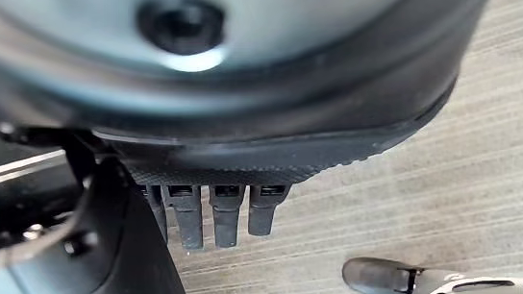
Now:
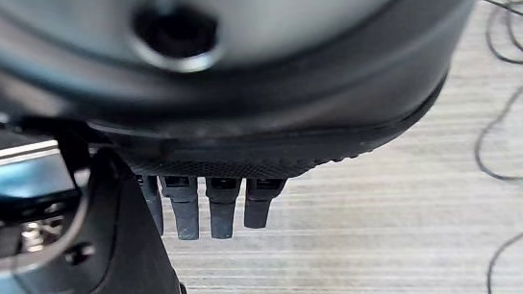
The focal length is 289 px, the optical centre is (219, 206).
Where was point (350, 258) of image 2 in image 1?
[474, 191]
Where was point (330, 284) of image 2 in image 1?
[454, 225]
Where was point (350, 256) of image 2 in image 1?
[473, 188]
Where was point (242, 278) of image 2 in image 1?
[347, 236]
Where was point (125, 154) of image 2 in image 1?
on the gripper
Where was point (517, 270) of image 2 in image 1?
out of view
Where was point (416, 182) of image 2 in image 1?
out of view
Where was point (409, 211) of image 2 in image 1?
out of view
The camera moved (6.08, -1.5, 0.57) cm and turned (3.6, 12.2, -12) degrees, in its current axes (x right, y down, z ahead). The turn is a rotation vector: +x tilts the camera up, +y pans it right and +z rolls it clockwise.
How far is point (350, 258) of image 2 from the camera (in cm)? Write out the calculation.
In image 1: (474, 191)
Lens distortion: small
With the camera's turn undone = (474, 191) rotated by (-3.6, -12.2, 12) degrees = (378, 250)
Parallax in x = 378 − 350 = 28 px
Pixels from centre = 378 − 219 = 159 px
Depth = (focal length × move right − pixels from centre × move ahead) ÷ parallax = (289 × 6.08 − 159 × 0.57) ÷ 28 = (1757.12 − 90.63) ÷ 28 = 1666.49 ÷ 28 = 59.5 cm
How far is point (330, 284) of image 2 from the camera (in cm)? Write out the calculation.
In image 1: (454, 225)
Lens distortion: small
With the camera's turn undone = (454, 225) rotated by (-3.6, -12.2, 12) degrees = (358, 277)
Parallax in x = 358 − 330 = 28 px
Pixels from centre = 358 − 219 = 139 px
Depth = (focal length × move right − pixels from centre × move ahead) ÷ parallax = (289 × 6.08 − 139 × 0.57) ÷ 28 = (1757.12 − 79.23) ÷ 28 = 1677.89 ÷ 28 = 59.9 cm
